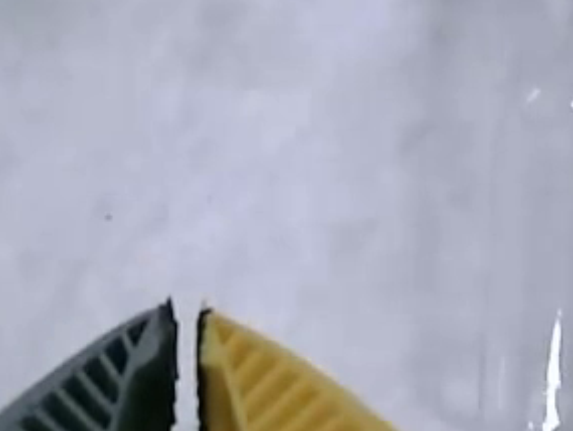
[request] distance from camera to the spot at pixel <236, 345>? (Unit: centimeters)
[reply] 12.2 centimeters
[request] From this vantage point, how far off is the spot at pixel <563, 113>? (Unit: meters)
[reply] 0.177 meters
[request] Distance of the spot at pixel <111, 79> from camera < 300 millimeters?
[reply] yes
